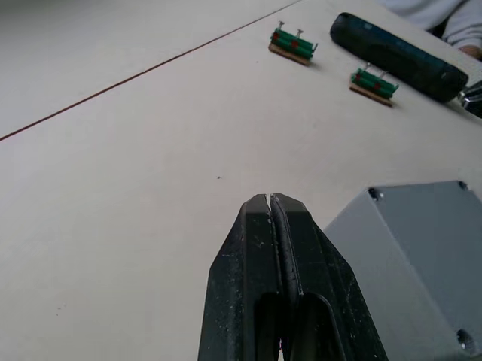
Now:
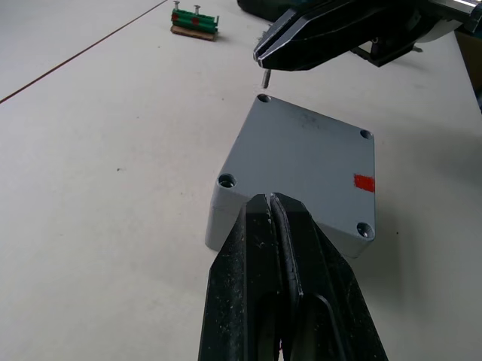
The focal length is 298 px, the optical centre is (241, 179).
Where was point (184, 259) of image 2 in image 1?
hidden
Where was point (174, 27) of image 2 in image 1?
[272, 45]
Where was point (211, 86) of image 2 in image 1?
[303, 113]
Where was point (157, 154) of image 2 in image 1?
[252, 174]
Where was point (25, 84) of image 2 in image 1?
[132, 75]
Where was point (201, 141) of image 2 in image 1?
[294, 169]
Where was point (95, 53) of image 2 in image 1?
[196, 55]
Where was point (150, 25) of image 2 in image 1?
[247, 38]
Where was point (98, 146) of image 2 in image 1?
[196, 153]
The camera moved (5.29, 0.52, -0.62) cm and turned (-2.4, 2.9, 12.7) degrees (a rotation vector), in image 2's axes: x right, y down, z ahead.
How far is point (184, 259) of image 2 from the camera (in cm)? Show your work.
In image 1: hidden, so can't triangulate
Depth: about 16.0 cm
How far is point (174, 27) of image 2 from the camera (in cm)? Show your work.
In image 1: (272, 45)
Lens distortion: small
Without the rotation = (272, 45) rotated by (2.4, -2.9, -12.7) degrees = (225, 28)
Parallax in x = 225 - 174 = 51 px
Pixels from centre = 225 - 241 = -16 px
Depth = (focal length * move right - pixels from centre * move ahead) / parallax = (298 * 5.29 - (-16) * (-0.62)) / 51 = (1576.42 - 9.92) / 51 = 1566.5 / 51 = 30.7 cm
